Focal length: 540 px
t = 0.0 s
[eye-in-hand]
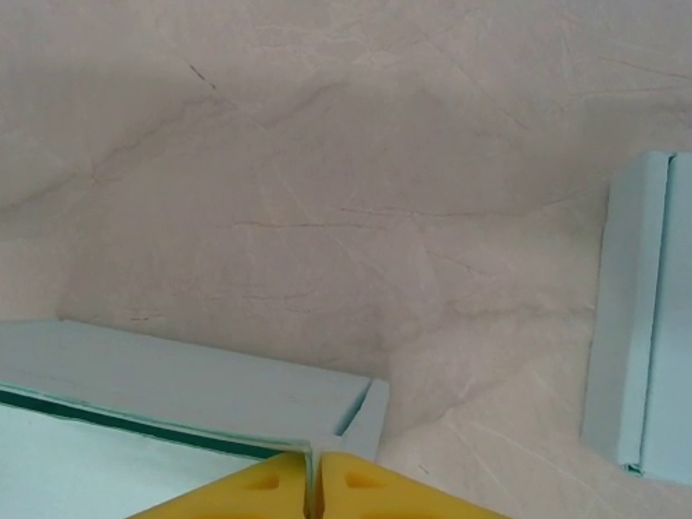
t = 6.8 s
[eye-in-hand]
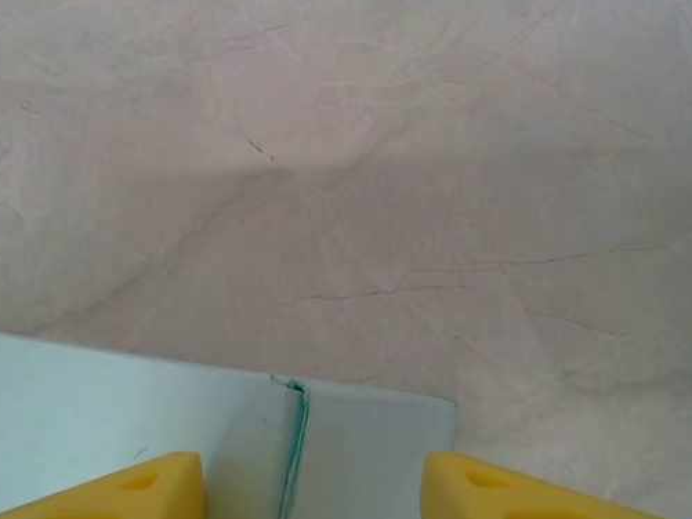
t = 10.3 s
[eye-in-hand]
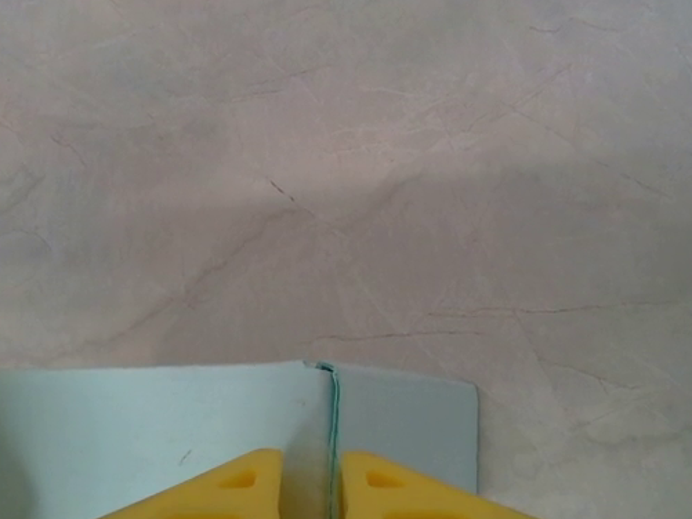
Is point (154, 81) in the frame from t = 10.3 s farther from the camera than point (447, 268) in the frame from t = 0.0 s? Yes.
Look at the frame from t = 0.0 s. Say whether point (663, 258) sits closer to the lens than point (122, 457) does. No.
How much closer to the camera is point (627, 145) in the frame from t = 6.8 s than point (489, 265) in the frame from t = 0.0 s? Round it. 0.05 metres.
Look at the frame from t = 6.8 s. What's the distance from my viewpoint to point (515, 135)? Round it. Approximately 0.19 metres.
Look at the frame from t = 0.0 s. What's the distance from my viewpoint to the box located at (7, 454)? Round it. Approximately 0.12 metres.
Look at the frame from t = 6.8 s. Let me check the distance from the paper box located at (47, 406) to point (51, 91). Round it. Approximately 0.27 metres.
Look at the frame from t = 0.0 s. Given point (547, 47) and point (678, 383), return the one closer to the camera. Point (678, 383).
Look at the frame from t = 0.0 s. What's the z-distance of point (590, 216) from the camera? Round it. Approximately 0.22 metres.
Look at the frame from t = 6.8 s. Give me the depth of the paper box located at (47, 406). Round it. Approximately 0.12 metres.
